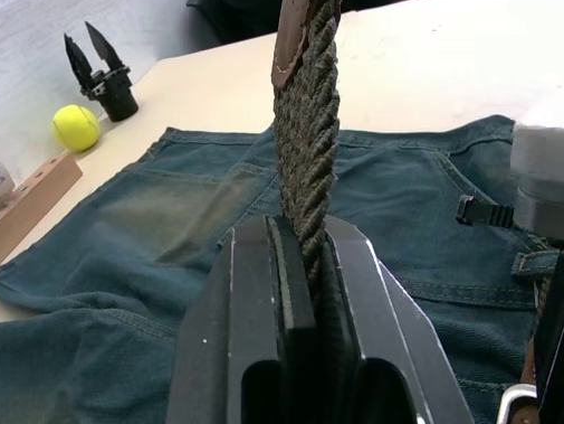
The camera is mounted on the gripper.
depth to the spot at <355, 245>:
7.3 cm
the spot at <252, 176> depth value:
41.3 cm
real distance the spot at <423, 289> to the spot at <392, 359>:
21.7 cm
the spot at <165, 47> distance to camera:
90.4 cm
the spot at <230, 195> compared to the spot at <392, 359>, nearer:
the spot at <392, 359>
